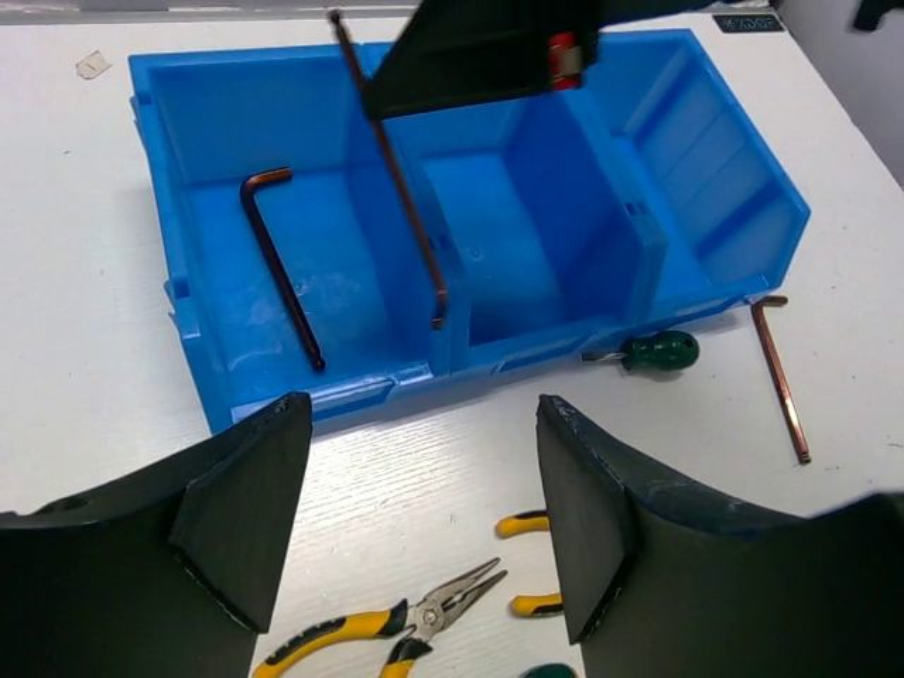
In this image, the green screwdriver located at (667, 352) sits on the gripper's right.
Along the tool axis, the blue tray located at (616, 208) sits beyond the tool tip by 24 cm.
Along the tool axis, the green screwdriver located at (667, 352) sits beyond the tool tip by 20 cm.
